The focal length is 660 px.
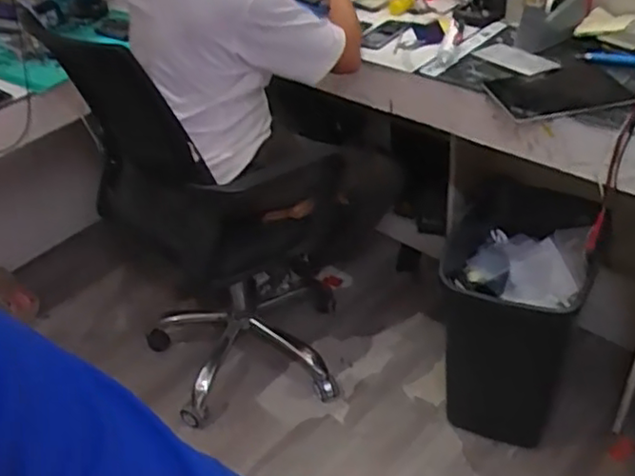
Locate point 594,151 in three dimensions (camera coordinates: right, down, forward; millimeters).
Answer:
(529, -165, 1284)

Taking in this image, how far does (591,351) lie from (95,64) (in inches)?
57.54

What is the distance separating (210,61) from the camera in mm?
1423

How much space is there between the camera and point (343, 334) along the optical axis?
2.017 metres

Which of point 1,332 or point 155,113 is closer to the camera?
point 1,332

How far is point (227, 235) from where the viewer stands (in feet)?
4.602

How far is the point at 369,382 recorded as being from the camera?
1.859m

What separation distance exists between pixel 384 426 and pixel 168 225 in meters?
0.774

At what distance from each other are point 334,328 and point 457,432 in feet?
1.647

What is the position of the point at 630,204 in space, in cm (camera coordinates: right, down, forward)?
(61.2, -6.6, 131.6)

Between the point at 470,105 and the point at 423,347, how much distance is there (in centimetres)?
73.5

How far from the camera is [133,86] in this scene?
1217mm

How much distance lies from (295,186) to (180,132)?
29.2cm

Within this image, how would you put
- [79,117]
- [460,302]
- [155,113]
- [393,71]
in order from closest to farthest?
1. [155,113]
2. [393,71]
3. [79,117]
4. [460,302]

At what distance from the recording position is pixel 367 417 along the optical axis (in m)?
1.771

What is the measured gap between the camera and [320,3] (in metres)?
1.911

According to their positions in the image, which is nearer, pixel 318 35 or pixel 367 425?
pixel 318 35

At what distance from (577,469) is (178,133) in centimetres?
115.0

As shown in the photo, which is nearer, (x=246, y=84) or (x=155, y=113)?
(x=155, y=113)

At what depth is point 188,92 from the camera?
147.4cm

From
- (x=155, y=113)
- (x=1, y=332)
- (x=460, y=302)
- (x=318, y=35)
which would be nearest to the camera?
(x=1, y=332)

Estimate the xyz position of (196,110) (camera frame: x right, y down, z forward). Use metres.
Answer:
(-0.273, -0.286, 1.485)

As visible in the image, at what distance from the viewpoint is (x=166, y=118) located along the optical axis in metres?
1.288
